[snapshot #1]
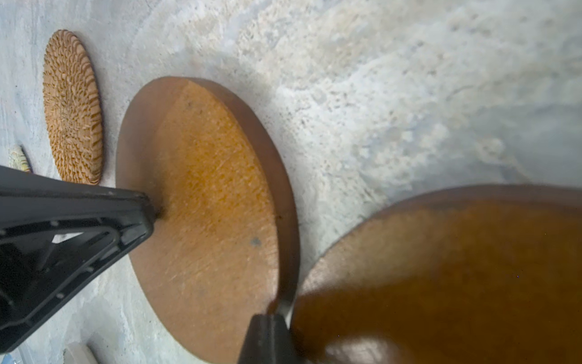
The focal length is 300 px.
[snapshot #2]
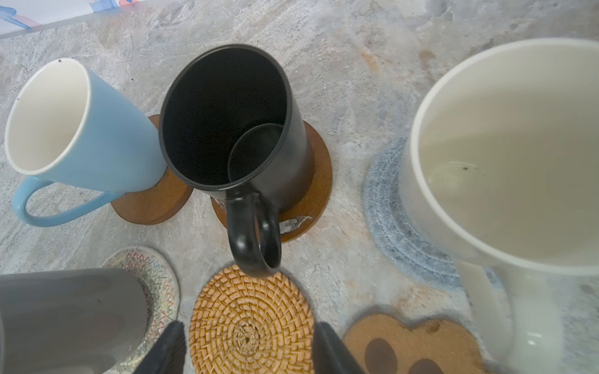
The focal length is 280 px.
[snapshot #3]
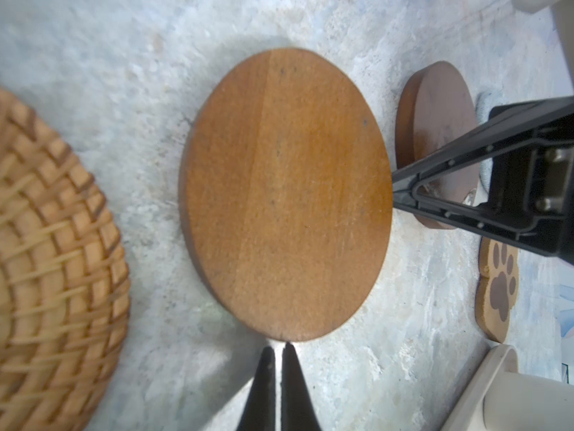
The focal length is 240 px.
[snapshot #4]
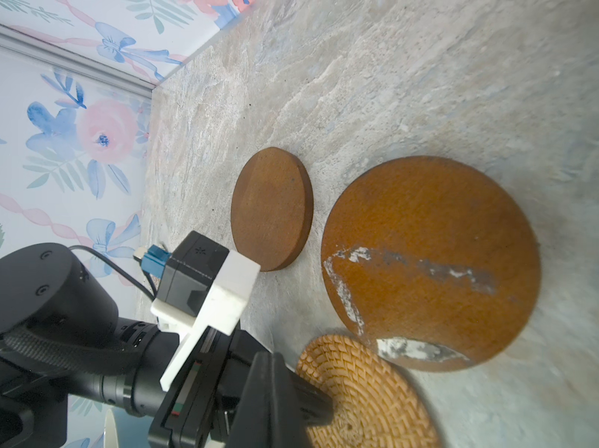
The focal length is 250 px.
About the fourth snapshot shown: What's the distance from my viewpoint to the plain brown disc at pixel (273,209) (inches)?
8.9 inches, roughly.

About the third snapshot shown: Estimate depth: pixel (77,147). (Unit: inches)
I'd say 2.5 inches.

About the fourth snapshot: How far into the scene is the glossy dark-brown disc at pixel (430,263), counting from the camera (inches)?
Approximately 5.5 inches.

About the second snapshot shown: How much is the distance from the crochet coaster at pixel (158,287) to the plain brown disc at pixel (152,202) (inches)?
Approximately 2.9 inches.

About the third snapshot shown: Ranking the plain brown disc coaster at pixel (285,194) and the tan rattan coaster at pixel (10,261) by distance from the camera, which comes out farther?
the plain brown disc coaster

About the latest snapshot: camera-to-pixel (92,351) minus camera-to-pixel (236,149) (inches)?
I'd say -5.9 inches.

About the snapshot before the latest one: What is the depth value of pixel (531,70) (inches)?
It's about 14.3 inches away.

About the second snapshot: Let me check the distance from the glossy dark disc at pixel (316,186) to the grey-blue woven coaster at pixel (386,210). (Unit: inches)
That's roughly 2.1 inches.

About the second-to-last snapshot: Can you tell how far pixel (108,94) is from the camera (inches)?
Somewhere near 2.7 inches.

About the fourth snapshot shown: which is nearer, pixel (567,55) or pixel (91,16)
Pixel (567,55), by the look of it.

